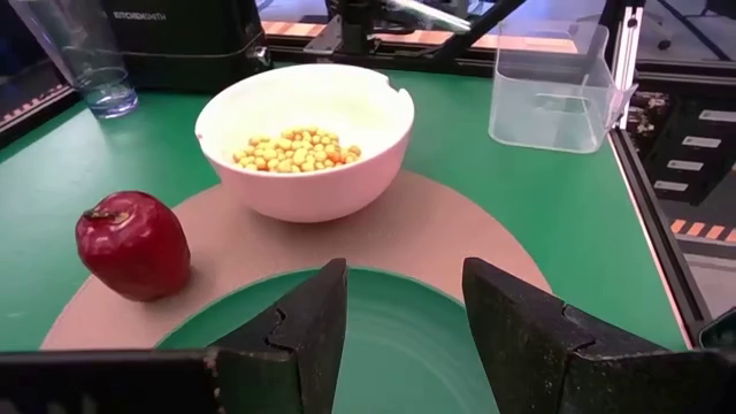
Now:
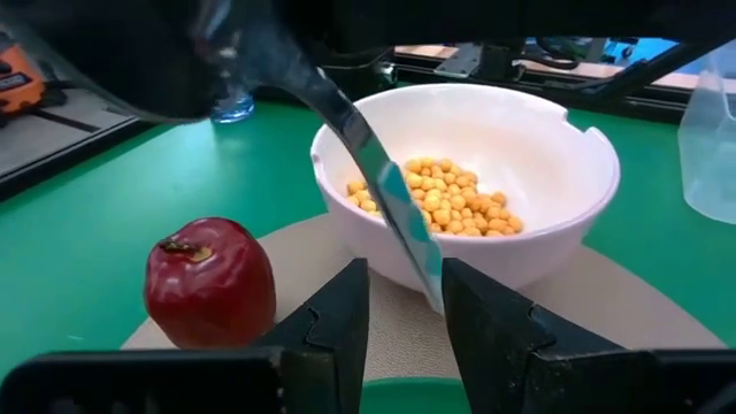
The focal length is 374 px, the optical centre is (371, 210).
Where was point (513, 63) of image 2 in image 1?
[368, 38]
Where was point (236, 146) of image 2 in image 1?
[126, 137]
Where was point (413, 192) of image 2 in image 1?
[285, 153]
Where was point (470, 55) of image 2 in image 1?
[336, 32]
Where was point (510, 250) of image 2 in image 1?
[340, 177]
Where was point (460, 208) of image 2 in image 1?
[322, 160]
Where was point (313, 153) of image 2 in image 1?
[197, 132]
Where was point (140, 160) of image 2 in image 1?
[28, 162]
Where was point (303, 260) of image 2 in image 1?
[207, 220]
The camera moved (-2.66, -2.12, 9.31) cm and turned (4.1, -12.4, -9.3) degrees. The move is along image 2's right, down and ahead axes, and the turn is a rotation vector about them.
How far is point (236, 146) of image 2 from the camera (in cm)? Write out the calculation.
In image 1: (126, 137)
Lens distortion: small
Corrected for the turn = (126, 137) rotated by (-4.1, 12.4, 9.3) degrees = (242, 142)
Shift in x = 242 - 236 = 6 px, too small to triangulate
Depth by eye ≈ 43.6 cm
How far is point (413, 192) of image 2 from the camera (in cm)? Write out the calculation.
In image 1: (285, 153)
Lens distortion: small
Corrected for the turn = (285, 153) rotated by (-4.1, 12.4, 9.3) degrees = (375, 175)
Shift in x = 375 - 413 = -38 px
Pixels from centre = 375 - 371 = 4 px
Depth = (focal length * move right - pixels from centre * move ahead) / shift = (374 * (-2.66) - 4 * 9.31) / (-38) = (-994.84 - 37.24) / (-38) = -1032.08 / (-38) = 27.2 cm
